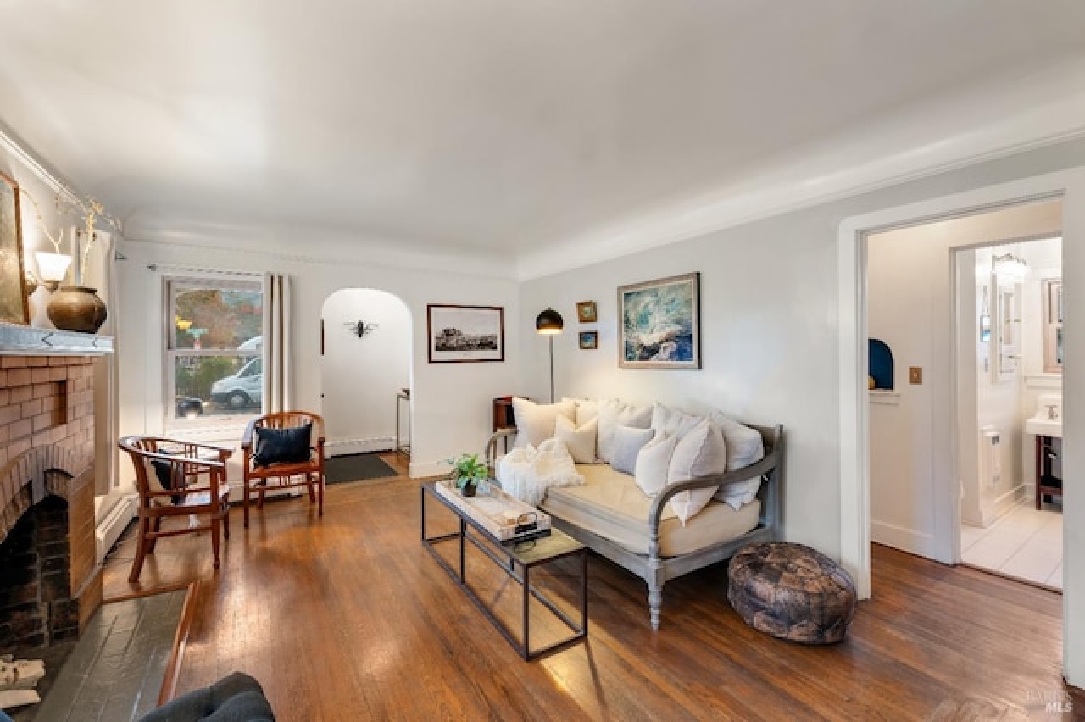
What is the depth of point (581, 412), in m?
4.176
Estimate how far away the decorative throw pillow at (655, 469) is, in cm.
295.5
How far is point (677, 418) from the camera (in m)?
3.293
